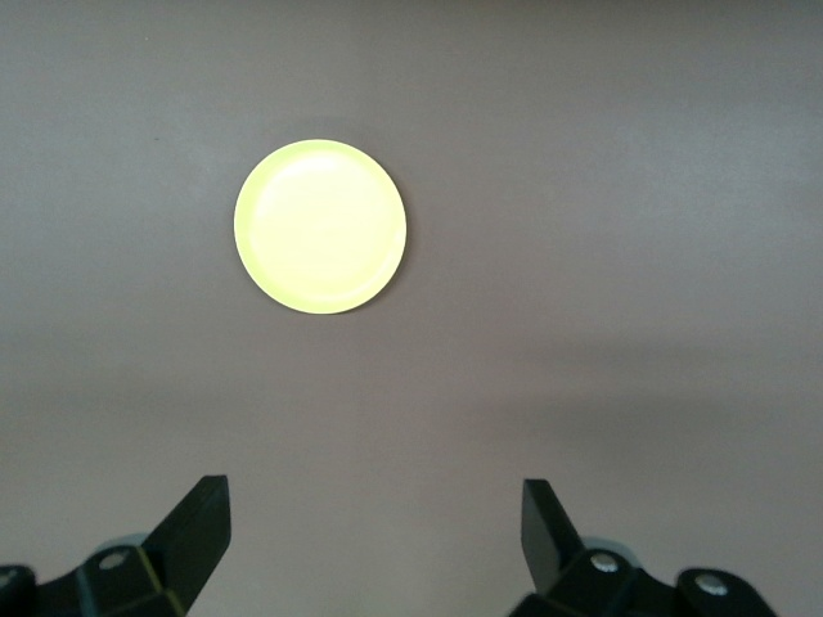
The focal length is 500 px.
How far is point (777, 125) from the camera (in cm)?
52.8
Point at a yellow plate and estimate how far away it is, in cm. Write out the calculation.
Location: (320, 226)
Edges: (320, 140), (320, 314)
Apparent size = 314 - 140 = 174 px
Actual size ≈ 18.6 cm
Distance = focal length × actual size / apparent size = 500 × 18.6 / 174 = 53.4 cm
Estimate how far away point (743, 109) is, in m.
0.526
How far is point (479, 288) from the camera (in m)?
0.556
